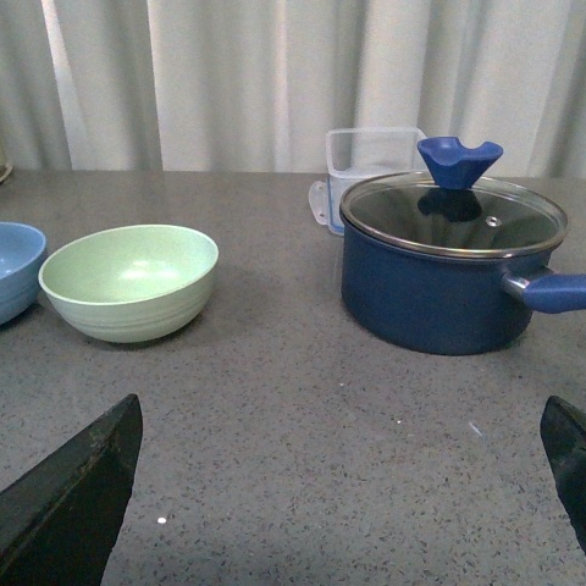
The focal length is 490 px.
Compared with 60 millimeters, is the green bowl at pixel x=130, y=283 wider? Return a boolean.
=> True
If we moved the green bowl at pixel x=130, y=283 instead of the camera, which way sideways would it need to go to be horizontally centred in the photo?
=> Right
